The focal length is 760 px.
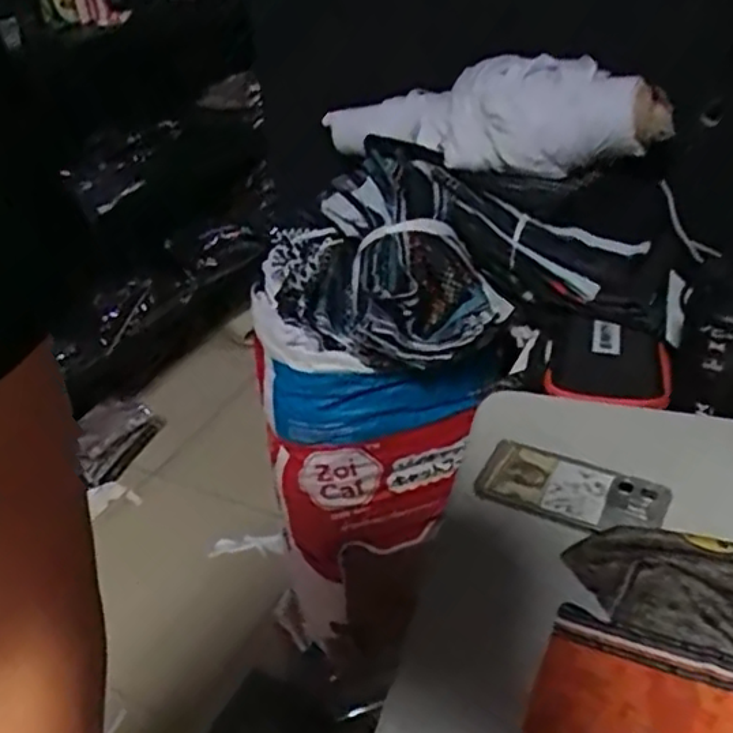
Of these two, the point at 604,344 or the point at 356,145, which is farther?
the point at 356,145

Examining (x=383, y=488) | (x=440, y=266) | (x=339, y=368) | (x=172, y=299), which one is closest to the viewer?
(x=440, y=266)

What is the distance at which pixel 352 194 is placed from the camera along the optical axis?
40.47 inches

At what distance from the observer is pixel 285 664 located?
1.464 m

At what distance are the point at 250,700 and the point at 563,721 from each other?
1061 mm

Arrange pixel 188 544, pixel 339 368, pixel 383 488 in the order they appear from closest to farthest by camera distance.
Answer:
pixel 339 368 → pixel 383 488 → pixel 188 544

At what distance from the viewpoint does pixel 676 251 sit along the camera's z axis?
0.922 metres

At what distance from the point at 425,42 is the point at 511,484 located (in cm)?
66.9

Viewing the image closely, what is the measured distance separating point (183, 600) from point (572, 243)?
115.7 cm

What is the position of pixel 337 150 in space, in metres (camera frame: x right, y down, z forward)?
(-0.045, -0.331, 1.170)

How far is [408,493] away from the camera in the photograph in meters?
1.219

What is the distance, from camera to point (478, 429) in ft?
3.031

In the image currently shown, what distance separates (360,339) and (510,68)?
0.379 m

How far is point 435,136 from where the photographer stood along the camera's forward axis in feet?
3.354

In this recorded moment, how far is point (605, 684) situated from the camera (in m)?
0.564

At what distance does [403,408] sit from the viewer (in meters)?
1.083

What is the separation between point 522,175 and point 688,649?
0.607 m

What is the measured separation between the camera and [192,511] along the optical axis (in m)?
1.767

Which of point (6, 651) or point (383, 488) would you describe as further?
point (383, 488)

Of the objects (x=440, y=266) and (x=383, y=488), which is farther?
(x=383, y=488)

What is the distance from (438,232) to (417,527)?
1.666ft

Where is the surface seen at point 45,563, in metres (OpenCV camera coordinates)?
(-0.133, 0.082, 0.317)

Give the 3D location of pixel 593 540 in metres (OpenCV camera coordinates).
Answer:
(0.193, 0.148, 0.650)
